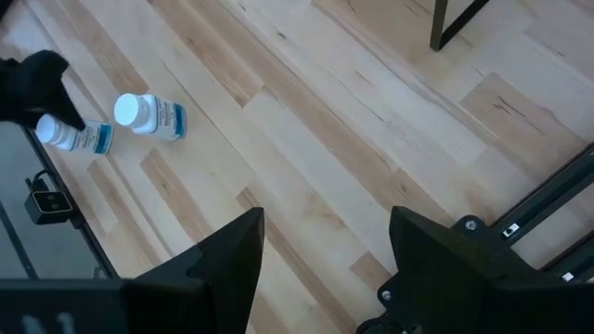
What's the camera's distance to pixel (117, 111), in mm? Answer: 360 mm from the camera.
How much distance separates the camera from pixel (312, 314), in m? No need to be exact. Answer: Pixel (312, 314) sits about 0.35 m away.
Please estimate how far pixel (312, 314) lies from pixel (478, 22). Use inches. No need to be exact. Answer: Estimated: 14 in.
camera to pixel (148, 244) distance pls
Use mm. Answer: About 437 mm.
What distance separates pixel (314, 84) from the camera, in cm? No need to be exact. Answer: About 37 cm from the camera.
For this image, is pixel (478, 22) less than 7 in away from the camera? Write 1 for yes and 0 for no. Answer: 0
